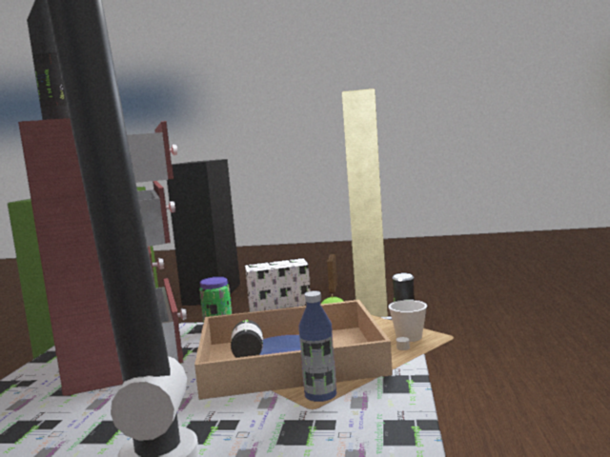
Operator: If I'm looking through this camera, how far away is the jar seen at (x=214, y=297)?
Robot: 1.406 m
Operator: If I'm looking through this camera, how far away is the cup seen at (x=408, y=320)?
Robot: 1.246 m
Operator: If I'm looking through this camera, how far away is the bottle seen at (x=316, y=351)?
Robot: 0.991 m
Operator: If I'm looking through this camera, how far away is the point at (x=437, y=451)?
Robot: 0.821 m
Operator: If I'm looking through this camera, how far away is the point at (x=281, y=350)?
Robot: 1.255 m
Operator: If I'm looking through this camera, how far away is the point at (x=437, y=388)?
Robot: 2.279 m
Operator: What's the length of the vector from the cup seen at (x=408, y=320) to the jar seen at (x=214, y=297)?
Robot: 0.513 m
